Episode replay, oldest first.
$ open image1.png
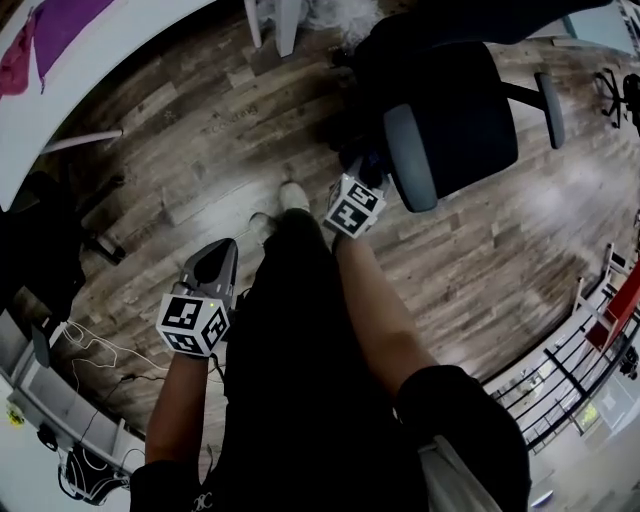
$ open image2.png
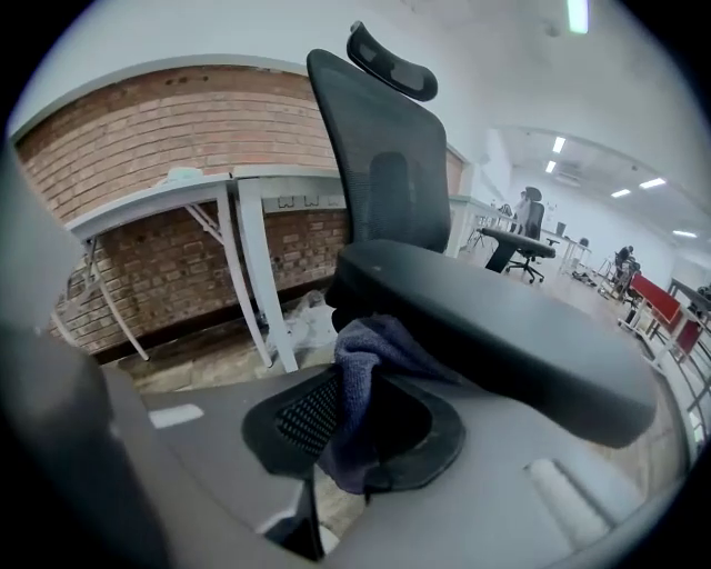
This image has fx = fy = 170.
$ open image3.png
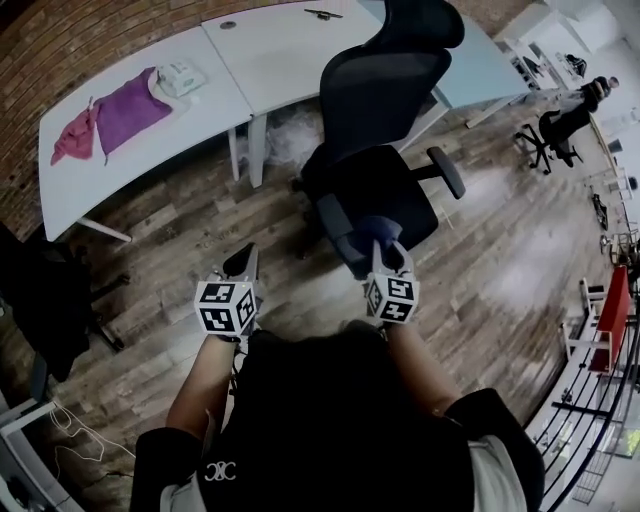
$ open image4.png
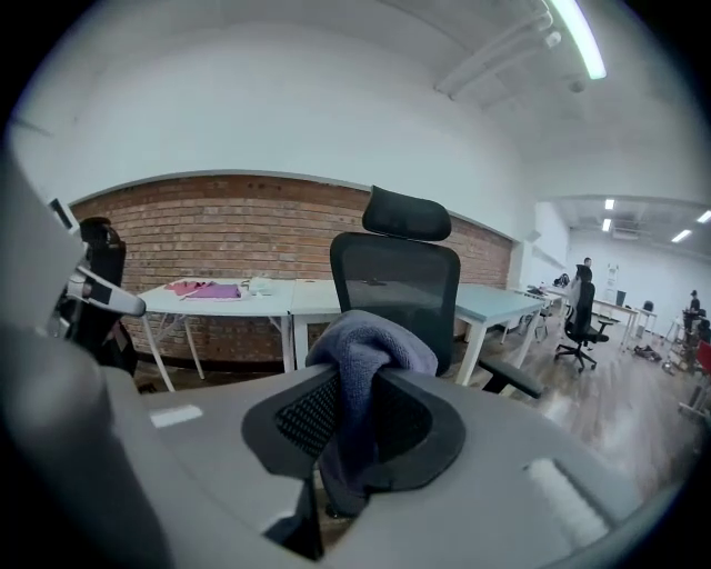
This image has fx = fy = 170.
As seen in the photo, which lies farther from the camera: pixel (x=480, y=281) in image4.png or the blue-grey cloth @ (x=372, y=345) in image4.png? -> pixel (x=480, y=281) in image4.png
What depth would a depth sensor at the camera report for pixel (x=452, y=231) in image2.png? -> 0.748 m
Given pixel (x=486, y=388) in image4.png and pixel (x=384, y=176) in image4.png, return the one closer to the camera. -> pixel (x=486, y=388) in image4.png
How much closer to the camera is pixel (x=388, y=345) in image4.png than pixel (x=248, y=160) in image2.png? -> 0.560 m
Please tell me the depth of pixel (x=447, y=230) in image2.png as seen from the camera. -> 0.532 m
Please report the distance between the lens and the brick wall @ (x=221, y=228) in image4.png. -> 0.898 m
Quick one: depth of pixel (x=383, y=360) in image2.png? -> 0.090 m
